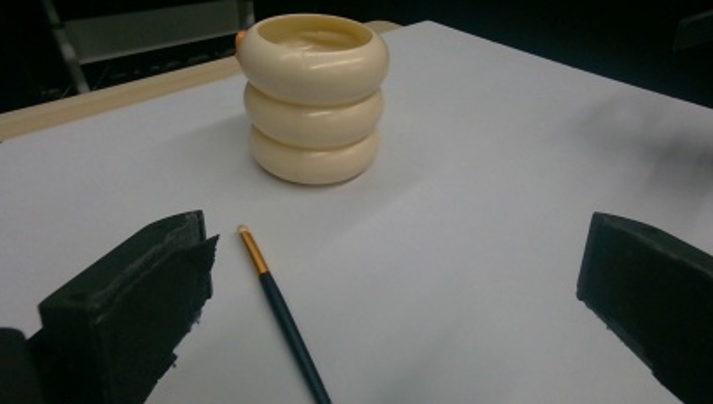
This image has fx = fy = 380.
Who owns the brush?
The photo can't show who owns the brush.
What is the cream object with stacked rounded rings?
a cup or holder
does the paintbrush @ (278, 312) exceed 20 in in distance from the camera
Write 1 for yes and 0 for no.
0
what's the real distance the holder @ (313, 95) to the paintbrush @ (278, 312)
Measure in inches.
5.1 in
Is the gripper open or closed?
open
